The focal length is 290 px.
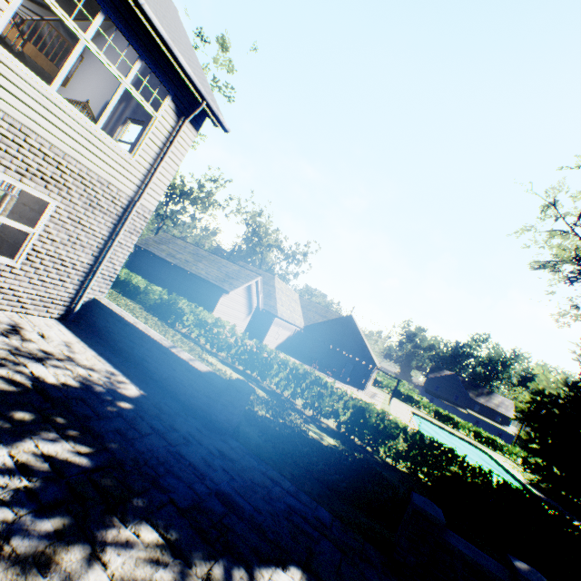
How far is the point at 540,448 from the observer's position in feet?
53.0

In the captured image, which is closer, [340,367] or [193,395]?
[193,395]

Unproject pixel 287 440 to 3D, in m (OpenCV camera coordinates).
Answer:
(-0.09, 4.05, 7.84)

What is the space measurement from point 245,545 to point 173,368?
3816 mm

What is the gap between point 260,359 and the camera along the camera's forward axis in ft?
49.0

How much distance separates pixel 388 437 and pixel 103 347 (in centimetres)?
1198

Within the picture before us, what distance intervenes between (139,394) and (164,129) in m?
6.51

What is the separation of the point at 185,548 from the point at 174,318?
51.2 feet

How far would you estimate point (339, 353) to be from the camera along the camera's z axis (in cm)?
3669

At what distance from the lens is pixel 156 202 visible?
8172 millimetres

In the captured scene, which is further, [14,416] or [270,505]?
[270,505]

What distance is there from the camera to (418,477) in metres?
11.7

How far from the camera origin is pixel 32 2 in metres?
7.29

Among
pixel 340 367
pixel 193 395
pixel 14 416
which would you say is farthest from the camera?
pixel 340 367

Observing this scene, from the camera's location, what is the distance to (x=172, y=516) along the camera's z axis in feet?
10.6

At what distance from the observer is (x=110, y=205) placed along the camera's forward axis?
23.5 ft

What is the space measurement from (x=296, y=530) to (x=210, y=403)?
2706 millimetres

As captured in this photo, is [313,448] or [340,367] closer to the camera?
[313,448]

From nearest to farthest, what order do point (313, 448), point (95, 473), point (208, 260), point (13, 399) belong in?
point (95, 473) → point (13, 399) → point (313, 448) → point (208, 260)

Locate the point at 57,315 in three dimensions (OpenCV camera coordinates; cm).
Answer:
(-568, 61, 709)

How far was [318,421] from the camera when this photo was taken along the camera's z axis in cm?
1334

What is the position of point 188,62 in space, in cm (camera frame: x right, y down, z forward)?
(-270, -603, 767)

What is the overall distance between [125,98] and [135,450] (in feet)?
36.2
